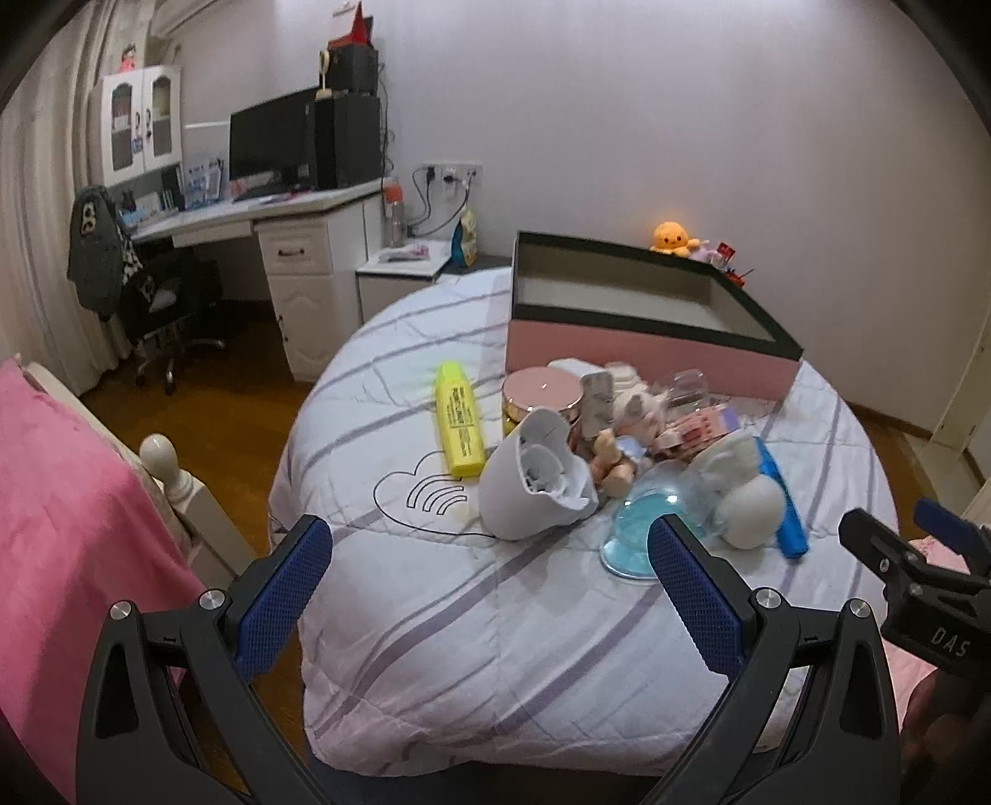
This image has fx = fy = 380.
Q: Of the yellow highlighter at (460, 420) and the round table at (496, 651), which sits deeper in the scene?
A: yellow highlighter
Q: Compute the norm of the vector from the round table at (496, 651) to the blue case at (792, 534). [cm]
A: 19.1
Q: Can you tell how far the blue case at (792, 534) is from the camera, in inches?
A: 6.7
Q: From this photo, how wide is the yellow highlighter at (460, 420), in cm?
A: 2.8
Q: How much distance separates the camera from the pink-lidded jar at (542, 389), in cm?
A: 20.8
